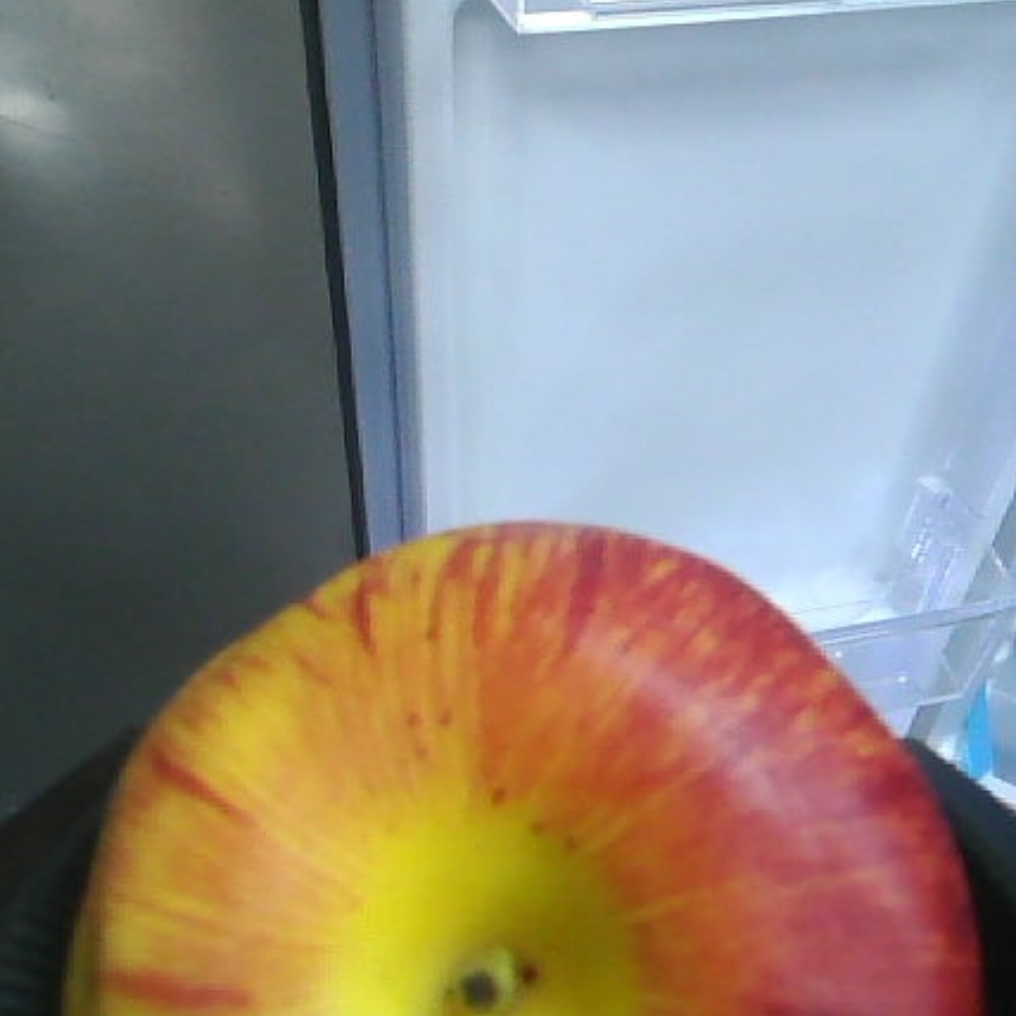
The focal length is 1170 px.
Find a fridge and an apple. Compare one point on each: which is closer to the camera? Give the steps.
Fridge: pixel (813, 290), depth: about 52.2 cm
Apple: pixel (528, 836), depth: about 8.8 cm
Comparison: 8.8 < 52.2
Answer: apple
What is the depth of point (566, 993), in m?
0.084
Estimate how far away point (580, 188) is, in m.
0.448
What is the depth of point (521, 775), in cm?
8.8
